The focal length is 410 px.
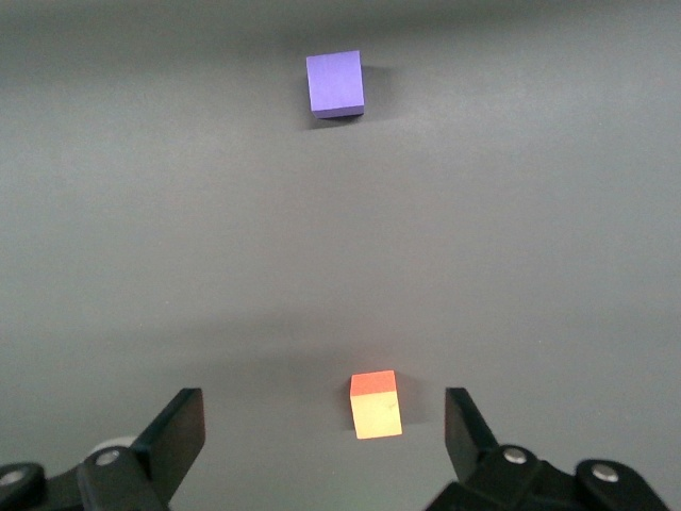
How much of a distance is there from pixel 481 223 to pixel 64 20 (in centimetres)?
60.4

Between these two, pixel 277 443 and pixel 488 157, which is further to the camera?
pixel 277 443

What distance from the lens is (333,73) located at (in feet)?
1.519

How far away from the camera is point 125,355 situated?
607mm

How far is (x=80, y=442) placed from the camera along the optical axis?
25.10 inches

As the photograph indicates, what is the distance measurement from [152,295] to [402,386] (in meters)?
0.382

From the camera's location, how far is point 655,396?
571 millimetres

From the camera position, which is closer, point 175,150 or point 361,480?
point 175,150

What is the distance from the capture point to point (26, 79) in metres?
0.545

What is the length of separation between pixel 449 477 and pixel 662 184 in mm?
499

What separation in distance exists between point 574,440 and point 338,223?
18.17 inches

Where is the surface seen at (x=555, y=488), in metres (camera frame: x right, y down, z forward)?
(0.052, 0.056, 0.099)

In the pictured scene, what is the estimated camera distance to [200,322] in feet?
1.938

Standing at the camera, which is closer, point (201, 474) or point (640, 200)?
point (640, 200)

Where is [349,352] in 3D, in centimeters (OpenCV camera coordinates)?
(0.9, 13.6, 58.6)

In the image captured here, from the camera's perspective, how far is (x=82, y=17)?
0.528m

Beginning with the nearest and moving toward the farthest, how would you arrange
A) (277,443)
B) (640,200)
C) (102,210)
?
(640,200)
(102,210)
(277,443)

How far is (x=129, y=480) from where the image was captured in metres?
0.100

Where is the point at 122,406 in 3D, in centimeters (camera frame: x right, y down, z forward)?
(-33.6, 22.7, 62.2)

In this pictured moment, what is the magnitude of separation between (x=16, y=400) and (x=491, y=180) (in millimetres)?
774

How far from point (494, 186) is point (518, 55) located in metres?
0.162

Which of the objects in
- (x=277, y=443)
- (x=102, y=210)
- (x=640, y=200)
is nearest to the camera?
(x=640, y=200)

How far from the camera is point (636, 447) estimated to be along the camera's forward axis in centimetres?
58.6
